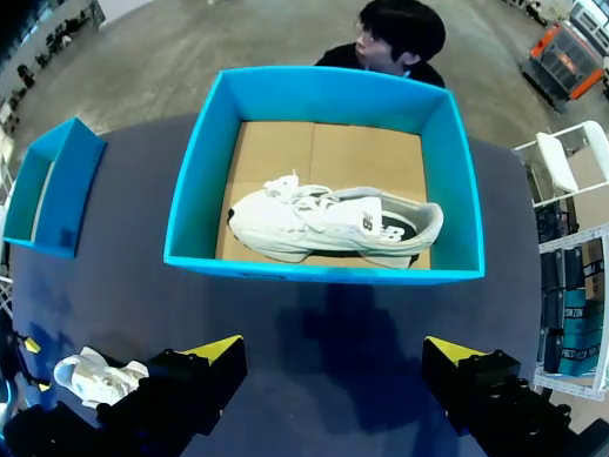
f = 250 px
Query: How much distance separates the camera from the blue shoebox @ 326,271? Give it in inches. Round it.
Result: That's 9 in.
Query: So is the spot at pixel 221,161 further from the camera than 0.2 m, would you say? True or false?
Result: True
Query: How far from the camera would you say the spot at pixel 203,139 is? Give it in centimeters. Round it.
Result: Close to 31 cm.
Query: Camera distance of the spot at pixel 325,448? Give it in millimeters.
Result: About 293 mm.
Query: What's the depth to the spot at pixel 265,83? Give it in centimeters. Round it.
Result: Estimated at 35 cm.
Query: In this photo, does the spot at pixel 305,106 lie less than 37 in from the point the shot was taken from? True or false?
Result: True
